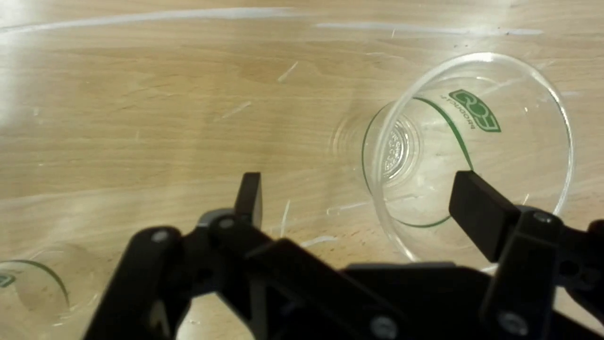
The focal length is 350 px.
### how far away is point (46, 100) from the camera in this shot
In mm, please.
about 205 mm

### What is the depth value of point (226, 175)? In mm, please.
about 224 mm

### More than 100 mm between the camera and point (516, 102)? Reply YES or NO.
YES

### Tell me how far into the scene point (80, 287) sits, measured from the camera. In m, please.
about 0.217 m

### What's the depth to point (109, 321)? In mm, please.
about 73 mm

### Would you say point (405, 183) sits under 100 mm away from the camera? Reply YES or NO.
NO

